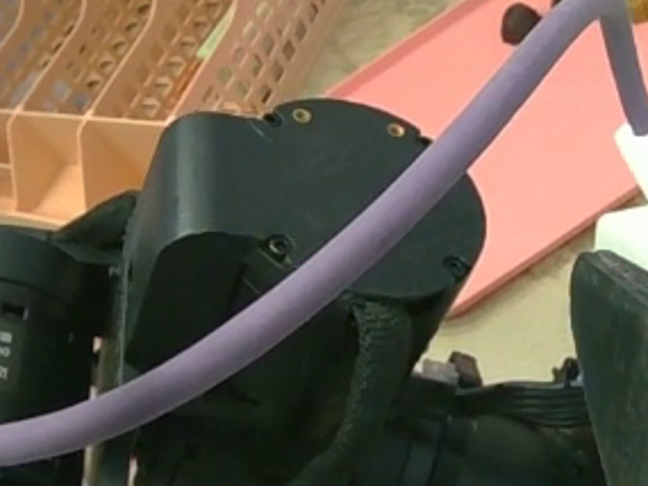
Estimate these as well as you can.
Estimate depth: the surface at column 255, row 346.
Approximately 18.9 cm.
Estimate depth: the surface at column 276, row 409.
Approximately 22.5 cm.
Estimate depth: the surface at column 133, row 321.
Approximately 20.4 cm.
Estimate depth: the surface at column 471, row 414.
Approximately 25.8 cm.
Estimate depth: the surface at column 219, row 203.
Approximately 19.1 cm.
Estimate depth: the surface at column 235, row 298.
Approximately 19.9 cm.
